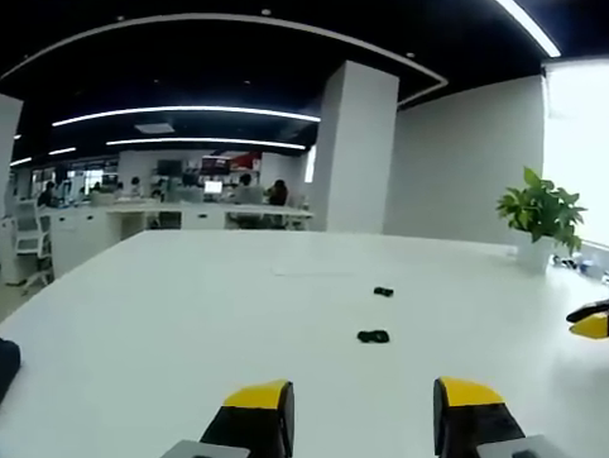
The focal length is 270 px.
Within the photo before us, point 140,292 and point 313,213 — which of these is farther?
point 313,213

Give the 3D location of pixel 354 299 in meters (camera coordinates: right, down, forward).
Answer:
(0.068, 0.097, 0.358)

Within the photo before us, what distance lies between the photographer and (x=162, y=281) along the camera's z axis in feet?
1.178

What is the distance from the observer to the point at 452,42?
6.462 feet

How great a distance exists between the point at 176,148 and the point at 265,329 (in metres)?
5.749

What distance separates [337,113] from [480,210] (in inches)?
77.40

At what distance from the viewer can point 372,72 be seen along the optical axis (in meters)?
2.989

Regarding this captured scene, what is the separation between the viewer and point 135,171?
15.862ft

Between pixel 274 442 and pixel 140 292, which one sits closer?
pixel 274 442

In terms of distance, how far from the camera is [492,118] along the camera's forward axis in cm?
223.5

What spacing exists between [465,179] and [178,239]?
292.3cm

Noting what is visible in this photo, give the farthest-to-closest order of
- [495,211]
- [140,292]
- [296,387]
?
[495,211] → [140,292] → [296,387]

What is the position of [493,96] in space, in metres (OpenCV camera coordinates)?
(1.997, -1.581, 2.196)

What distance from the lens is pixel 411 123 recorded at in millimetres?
3617

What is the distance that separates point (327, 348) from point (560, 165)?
8.831 ft

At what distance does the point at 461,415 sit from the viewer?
0.190ft

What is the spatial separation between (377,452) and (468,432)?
0.309 feet

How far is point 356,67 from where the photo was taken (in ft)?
9.611

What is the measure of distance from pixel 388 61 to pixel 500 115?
1.486 metres

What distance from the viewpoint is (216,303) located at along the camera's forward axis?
0.313 m

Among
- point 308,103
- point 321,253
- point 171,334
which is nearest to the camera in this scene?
point 171,334

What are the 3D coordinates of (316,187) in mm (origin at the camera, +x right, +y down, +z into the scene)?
(143, -517, 3369)

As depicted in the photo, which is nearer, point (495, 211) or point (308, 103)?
point (495, 211)
